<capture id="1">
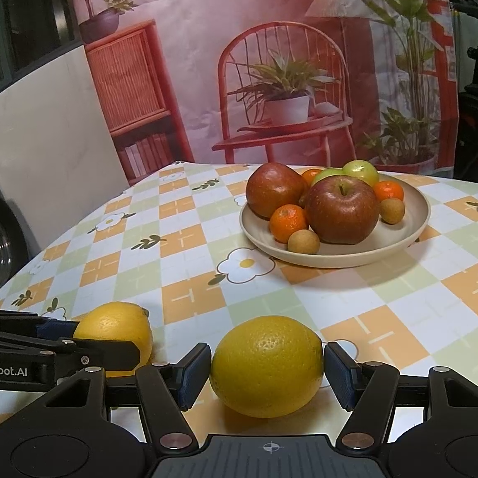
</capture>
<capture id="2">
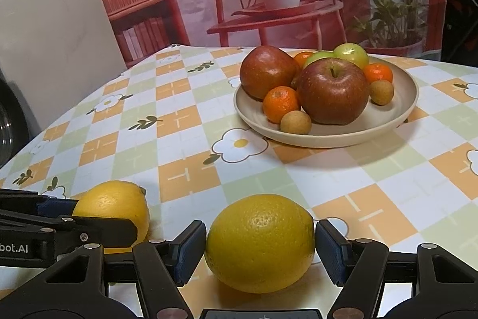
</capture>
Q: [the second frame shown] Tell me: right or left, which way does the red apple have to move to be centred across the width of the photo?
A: Left.
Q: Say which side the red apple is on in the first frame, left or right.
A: Right.
